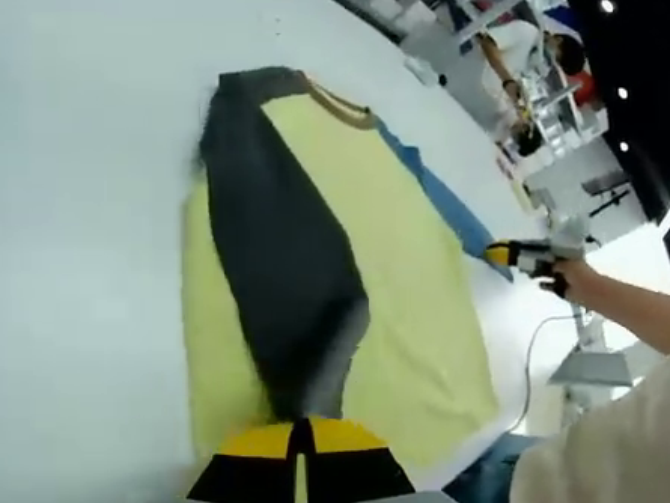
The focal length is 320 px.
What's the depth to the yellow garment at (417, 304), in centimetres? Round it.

31 centimetres.

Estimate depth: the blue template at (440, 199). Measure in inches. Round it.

19 inches.

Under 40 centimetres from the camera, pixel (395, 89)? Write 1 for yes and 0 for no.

0

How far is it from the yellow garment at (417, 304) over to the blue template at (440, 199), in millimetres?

231 millimetres.

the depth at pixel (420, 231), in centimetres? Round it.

38 centimetres.

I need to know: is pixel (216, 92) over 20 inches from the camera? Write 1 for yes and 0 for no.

0

